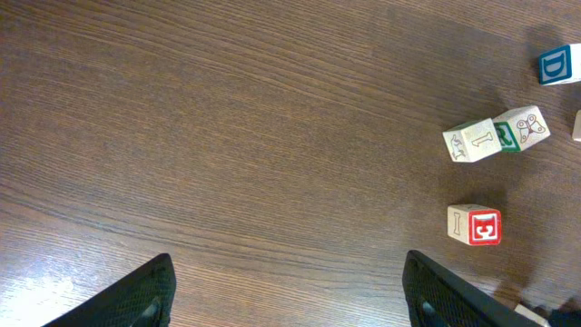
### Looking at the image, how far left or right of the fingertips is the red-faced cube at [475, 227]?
16.0 centimeters right

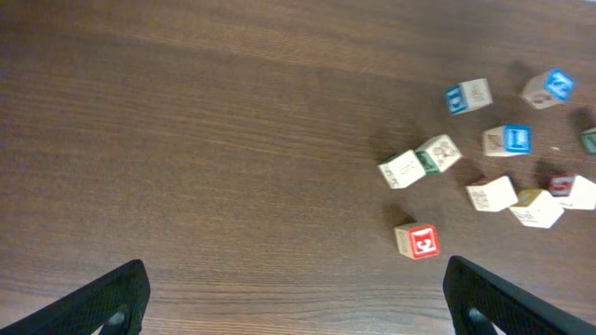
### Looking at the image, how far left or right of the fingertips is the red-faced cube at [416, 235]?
12.0 centimeters right

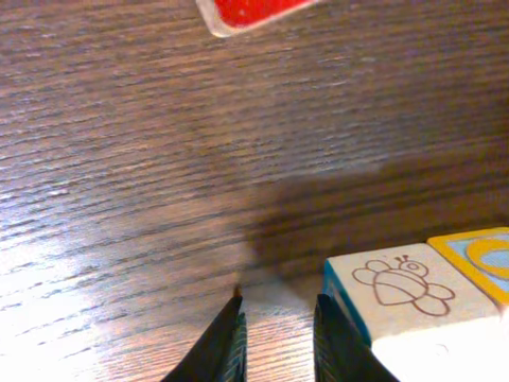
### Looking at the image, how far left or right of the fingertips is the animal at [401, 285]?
3.0 centimeters right

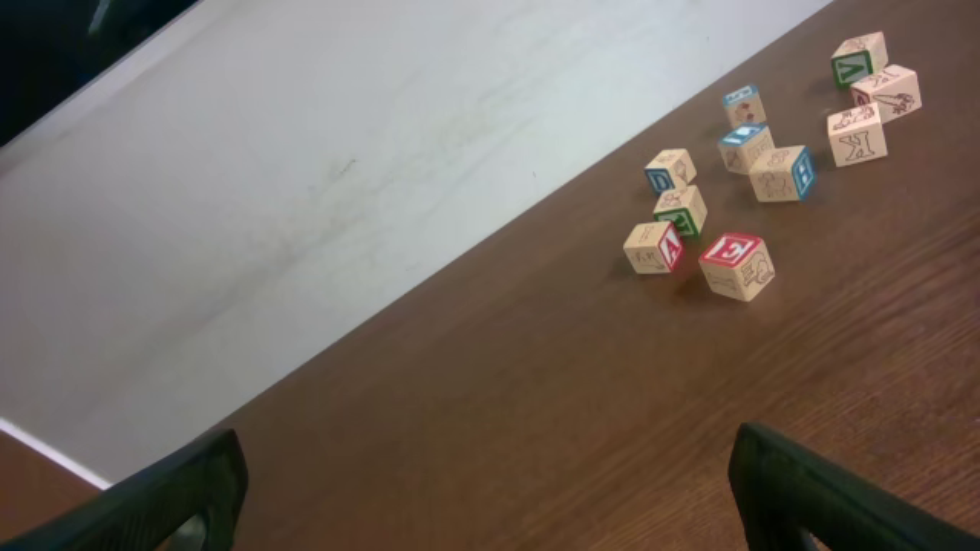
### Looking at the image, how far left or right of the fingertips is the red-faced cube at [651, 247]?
12.1 centimeters right

